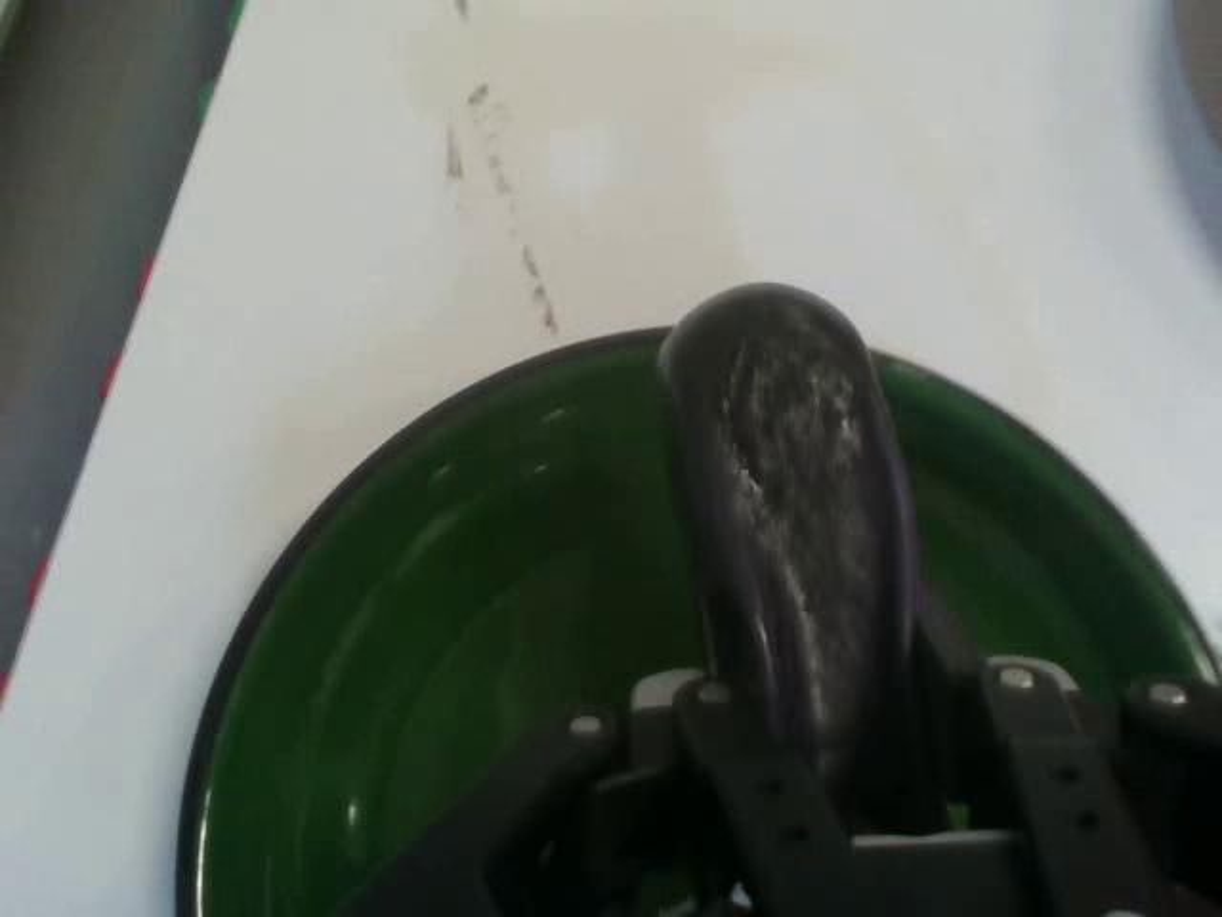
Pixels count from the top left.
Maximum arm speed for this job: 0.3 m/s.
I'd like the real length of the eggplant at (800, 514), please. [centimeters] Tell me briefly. The object referred to as the eggplant at (800, 514) is roughly 7.6 centimetres long.
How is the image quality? Slightly blurry, with a dim foreground
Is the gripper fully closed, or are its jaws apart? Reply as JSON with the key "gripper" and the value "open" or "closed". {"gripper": "open"}
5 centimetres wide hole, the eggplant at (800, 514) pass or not yes
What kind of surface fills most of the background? It is a white, smooth surface with some dark scuff marks on it.
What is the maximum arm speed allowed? 0.3 m/s
